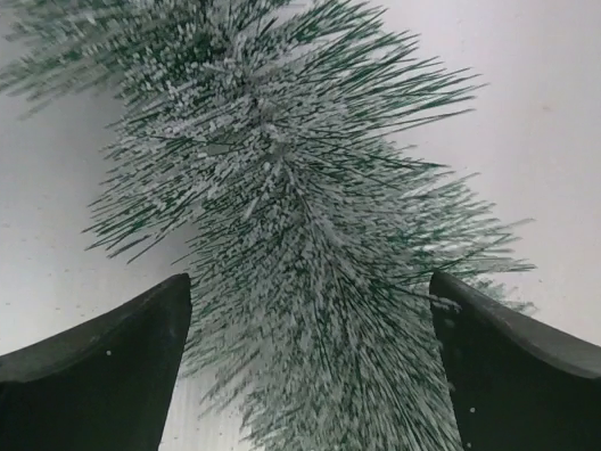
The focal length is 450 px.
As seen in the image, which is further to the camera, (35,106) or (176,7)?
(35,106)

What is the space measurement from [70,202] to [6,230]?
2.8 cm

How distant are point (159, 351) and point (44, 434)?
0.05m

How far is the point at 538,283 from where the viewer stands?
29.5 centimetres

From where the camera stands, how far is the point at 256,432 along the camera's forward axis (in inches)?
9.70

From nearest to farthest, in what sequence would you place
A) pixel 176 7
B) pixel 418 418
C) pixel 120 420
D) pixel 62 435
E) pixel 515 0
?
pixel 62 435
pixel 120 420
pixel 418 418
pixel 176 7
pixel 515 0

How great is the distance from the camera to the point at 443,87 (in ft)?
0.82

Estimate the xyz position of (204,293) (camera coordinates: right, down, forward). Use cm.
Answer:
(-4.4, 3.1, 20.3)

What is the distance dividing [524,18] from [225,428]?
0.954ft

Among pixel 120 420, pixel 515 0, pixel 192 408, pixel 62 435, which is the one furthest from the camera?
pixel 515 0

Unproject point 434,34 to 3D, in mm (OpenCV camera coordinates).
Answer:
(74, -105, 243)

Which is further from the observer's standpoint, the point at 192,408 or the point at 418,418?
the point at 192,408

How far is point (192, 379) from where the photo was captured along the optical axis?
0.23m

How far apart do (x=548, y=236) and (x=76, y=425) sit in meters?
0.30

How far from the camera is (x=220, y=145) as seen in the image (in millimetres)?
176

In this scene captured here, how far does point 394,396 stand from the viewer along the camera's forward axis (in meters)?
0.15

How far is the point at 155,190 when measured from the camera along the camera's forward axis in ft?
0.65

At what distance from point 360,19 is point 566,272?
220mm

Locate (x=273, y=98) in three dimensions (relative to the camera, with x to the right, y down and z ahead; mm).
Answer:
(-11, -51, 178)

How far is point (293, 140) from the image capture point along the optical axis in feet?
0.59

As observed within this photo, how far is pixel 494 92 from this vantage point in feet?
0.86

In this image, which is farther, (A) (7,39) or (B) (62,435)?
(A) (7,39)

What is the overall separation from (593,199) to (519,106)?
93 millimetres
